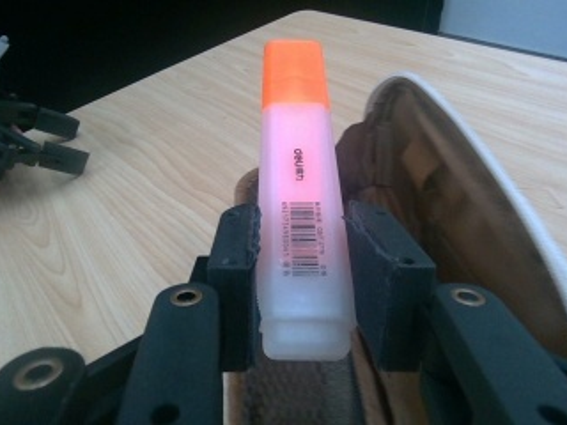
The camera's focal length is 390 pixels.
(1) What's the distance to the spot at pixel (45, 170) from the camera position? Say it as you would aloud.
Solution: three hundred eighty-four millimetres
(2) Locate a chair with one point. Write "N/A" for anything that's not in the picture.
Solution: N/A
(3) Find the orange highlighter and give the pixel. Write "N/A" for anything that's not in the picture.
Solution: (298, 190)
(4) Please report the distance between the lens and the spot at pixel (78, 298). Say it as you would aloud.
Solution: two hundred sixty-one millimetres
